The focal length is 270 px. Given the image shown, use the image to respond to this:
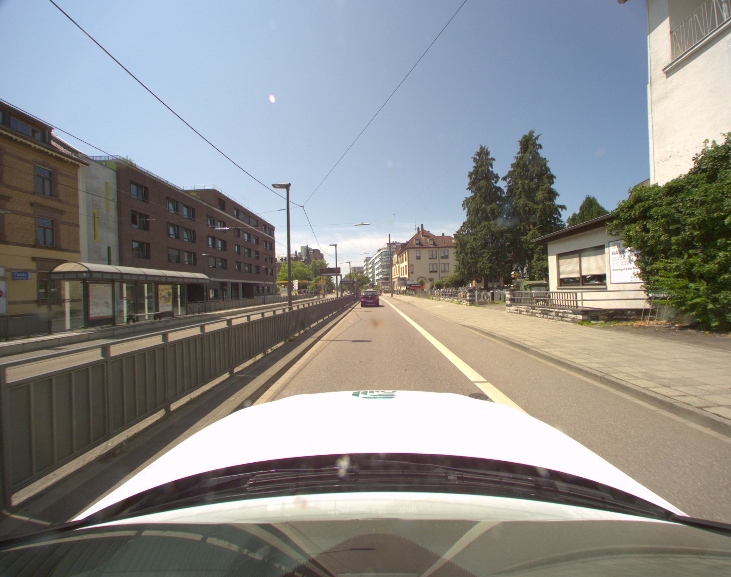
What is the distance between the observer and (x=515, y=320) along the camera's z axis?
10.5m

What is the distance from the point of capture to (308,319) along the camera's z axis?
9683 millimetres

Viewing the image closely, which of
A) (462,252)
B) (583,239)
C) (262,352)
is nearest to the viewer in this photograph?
(262,352)

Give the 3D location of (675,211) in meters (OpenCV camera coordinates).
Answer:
(7.98, -1.95, 7.16)

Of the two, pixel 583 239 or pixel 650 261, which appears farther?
pixel 583 239

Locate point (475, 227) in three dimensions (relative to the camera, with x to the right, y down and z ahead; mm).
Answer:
(10830, -6063, 28232)

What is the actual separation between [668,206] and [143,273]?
20854mm

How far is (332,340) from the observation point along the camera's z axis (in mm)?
7840

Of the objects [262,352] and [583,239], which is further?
[583,239]

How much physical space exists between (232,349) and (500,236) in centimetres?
2770

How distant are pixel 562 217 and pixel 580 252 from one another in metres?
18.5

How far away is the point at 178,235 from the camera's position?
109 ft

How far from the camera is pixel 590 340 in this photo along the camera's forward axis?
6.48 m

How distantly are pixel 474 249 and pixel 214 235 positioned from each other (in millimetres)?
36033

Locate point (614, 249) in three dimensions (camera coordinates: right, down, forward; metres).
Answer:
(8.57, -1.31, 9.63)

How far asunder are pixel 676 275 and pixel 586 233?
13.2 ft

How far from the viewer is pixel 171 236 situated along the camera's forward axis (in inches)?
1256

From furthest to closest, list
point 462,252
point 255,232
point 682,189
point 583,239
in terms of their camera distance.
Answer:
point 255,232
point 462,252
point 583,239
point 682,189

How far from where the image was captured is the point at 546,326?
8789 mm

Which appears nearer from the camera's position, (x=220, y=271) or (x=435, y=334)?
(x=435, y=334)

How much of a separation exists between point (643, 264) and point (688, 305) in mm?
1712

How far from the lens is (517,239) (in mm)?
27725

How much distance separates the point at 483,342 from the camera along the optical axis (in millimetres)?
7376
